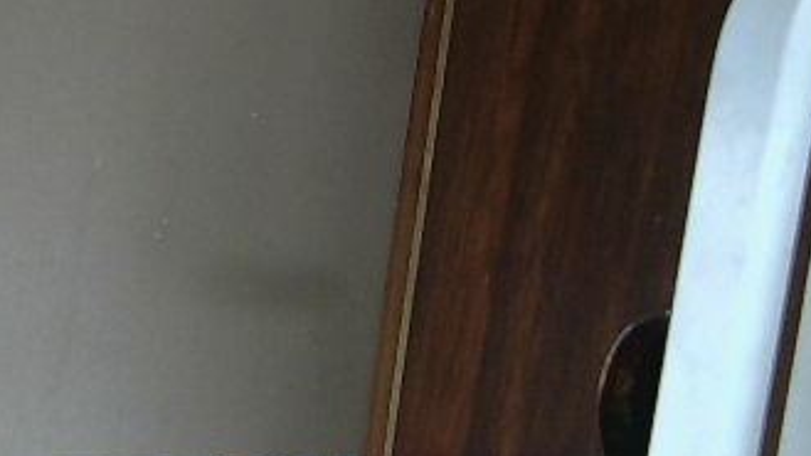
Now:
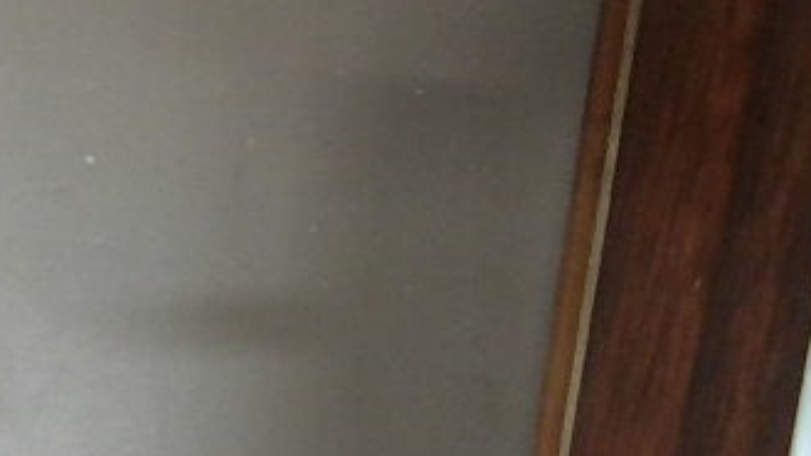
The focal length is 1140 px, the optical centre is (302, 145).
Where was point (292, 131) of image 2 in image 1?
[138, 149]
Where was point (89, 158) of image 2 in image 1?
out of view
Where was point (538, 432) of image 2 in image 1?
[371, 416]
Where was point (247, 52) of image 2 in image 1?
[95, 80]
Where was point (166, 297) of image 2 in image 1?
[25, 294]
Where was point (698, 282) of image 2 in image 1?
[487, 279]
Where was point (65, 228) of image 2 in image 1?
out of view
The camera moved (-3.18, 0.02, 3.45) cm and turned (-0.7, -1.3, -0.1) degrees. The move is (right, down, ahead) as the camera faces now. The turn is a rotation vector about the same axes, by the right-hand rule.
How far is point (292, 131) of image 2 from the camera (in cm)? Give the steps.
Match in image 1: (138, 149)
Lens distortion: small
Corrected for the turn = (138, 149) rotated by (0.7, 1.3, 0.1) degrees = (164, 135)
Disparity in x = 164 - 292 = -128 px
Pixels from centre = 164 - 302 = -138 px
Depth = (focal length × move right - pixels from centre × move ahead) / disparity = (1140 × (-3.18) - (-138) × 3.45) / (-128) = (-3625.2 - (-476.1)) / (-128) = -3149.1 / (-128) = 24.6 cm
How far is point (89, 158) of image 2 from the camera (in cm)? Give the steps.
Match in image 1: out of view, so can't triangulate
Depth by eye ≈ 23.1 cm
